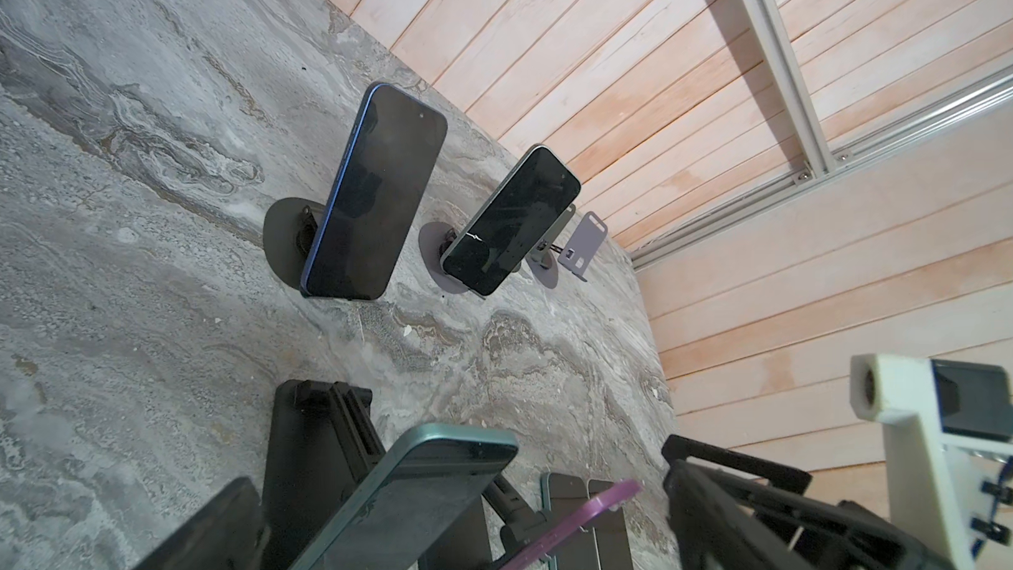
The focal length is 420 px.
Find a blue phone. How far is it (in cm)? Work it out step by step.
Location: (399, 131)
Endpoints: (339, 297), (411, 97)
Size in pixels = sqrt((411 - 339)**2 + (297 - 97)**2) = 213 px
Actual size ~ 14.0 cm
Distance = focal length * actual size / size in pixels = 420 * 14.0 / 213 = 27.6 cm
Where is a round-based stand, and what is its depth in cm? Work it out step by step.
Location: (283, 220)
Endpoints: (276, 275), (297, 197)
Size in pixels = sqrt((297 - 276)**2 + (275 - 197)**2) = 81 px
Actual size ~ 6.7 cm
Distance = focal length * actual size / size in pixels = 420 * 6.7 / 81 = 34.7 cm
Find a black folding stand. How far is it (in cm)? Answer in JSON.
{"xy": [324, 440], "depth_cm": 28.2}
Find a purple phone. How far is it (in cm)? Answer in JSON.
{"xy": [623, 489], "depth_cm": 24.9}
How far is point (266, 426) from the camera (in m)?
0.27
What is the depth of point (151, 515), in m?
0.21
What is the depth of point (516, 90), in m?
0.63
